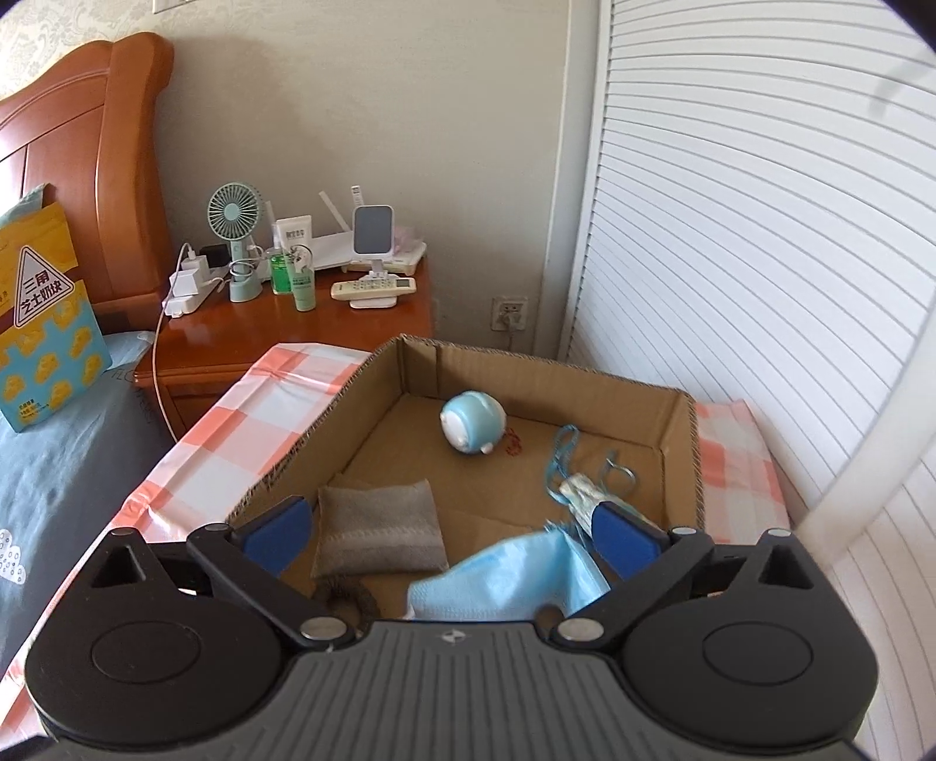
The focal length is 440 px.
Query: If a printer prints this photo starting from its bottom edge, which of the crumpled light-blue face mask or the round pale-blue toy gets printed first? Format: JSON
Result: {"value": "the crumpled light-blue face mask"}
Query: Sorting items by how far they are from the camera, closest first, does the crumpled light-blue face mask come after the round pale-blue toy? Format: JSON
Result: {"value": "no"}
